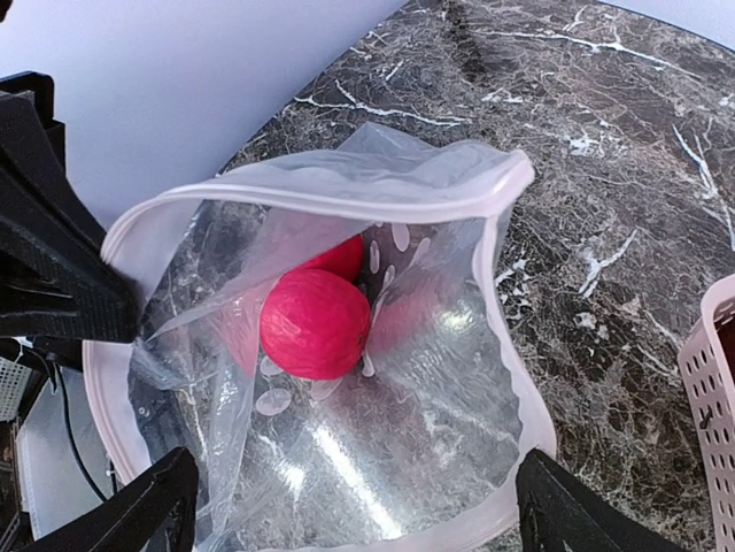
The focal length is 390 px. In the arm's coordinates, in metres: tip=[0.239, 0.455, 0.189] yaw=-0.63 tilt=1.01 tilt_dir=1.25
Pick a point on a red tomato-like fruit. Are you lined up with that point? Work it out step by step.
Red tomato-like fruit: at (315, 316)
Spot straight below the gripper: (475, 468)
Offset right in the image ≈ -0.075 m
Offset up in the image ≈ 0.095 m
Image right, in the arm's axes = (cos(yaw), sin(yaw)) = (cos(-0.63), sin(-0.63)) = (0.808, -0.589)
Image up, in the arm's axes = (-sin(yaw), cos(yaw)) = (0.589, 0.808)
Move = offset right · image right + offset up · image up = -0.075 · (0.808, -0.589) + 0.095 · (0.589, 0.808) = (-0.005, 0.121) m
New position = tip + move = (0.239, 0.455) + (-0.005, 0.121) = (0.234, 0.576) m
Distance to move = √((-0.005)² + 0.121²) = 0.121 m
Lined up (within 0.02 m)? 0.121 ≥ 0.02, so no
